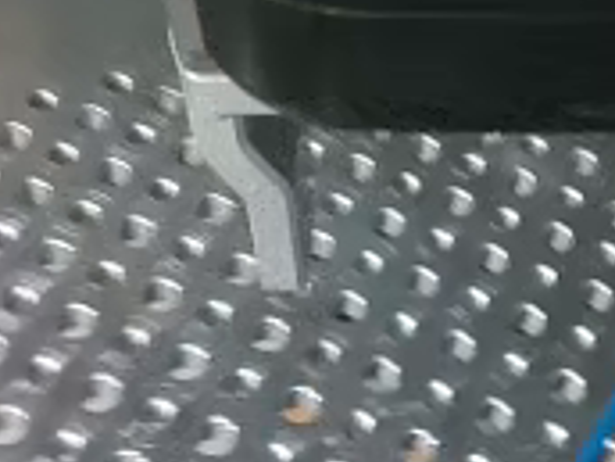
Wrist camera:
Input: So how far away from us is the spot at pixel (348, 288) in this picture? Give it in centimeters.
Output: 27
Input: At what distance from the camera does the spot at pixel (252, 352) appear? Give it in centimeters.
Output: 26
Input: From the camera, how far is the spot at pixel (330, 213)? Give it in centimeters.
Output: 28
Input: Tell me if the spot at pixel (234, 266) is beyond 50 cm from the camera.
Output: No
